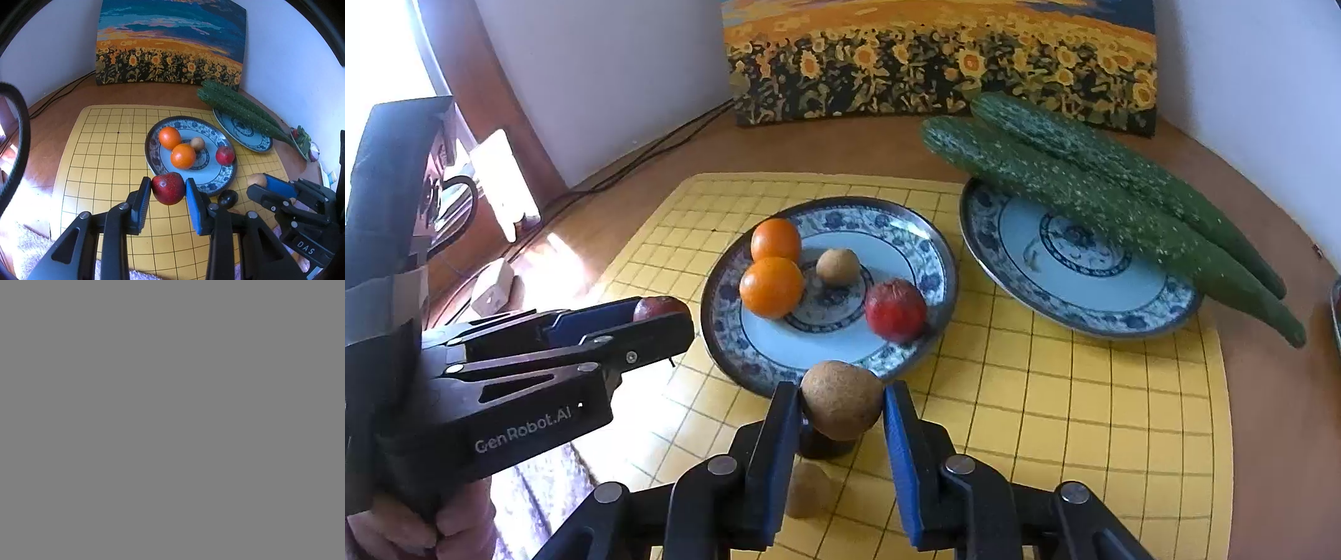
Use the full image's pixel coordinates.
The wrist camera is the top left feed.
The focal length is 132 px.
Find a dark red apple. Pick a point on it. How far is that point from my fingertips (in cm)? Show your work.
Where the fingertips would meet: at (166, 181), depth ≈ 13.1 cm
Dark red apple: at (168, 188), depth ≈ 10.7 cm
Forward = object depth - fingertip depth = 10.7 - 13.1 = -2.4 cm
Right of the fingertips ≈ 0.2 cm
Down from the fingertips ≈ 0.0 cm
Distance = sqrt(forward^2 + right^2 + down^2) = sqrt((-2.4)^2 + 0.2^2 + 0.0^2) = 2.4 cm
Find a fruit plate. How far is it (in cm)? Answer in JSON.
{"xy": [224, 183], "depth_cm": 17.1}
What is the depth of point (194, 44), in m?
0.297
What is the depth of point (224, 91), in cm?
27.2
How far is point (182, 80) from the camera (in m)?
0.357
